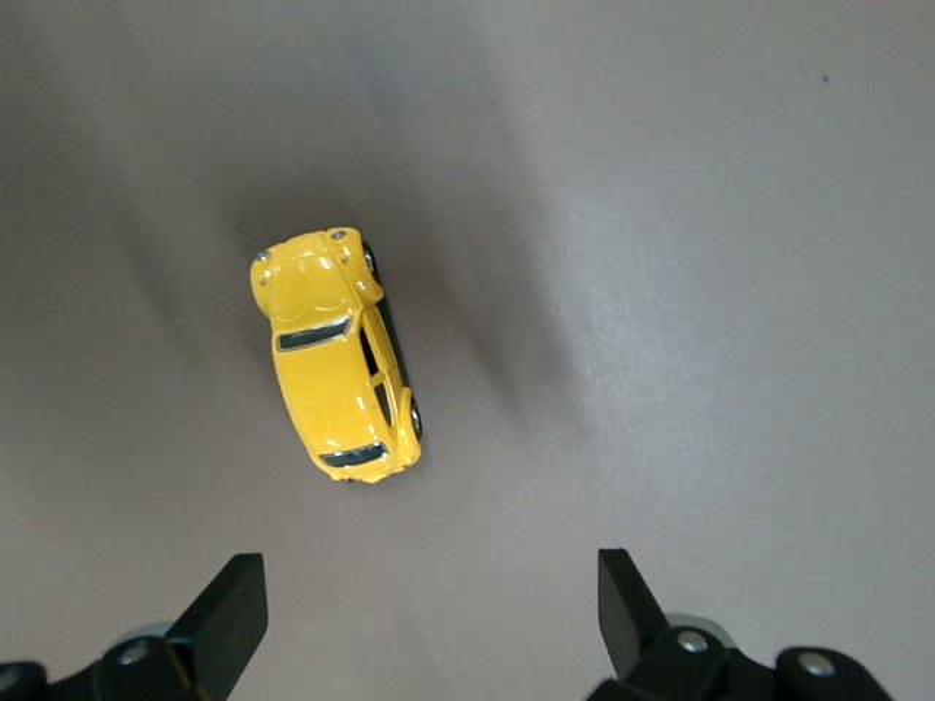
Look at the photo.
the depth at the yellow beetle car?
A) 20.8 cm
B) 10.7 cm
A
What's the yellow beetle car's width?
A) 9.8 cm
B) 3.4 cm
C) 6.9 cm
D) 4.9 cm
D
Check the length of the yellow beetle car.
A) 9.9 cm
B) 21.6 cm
A
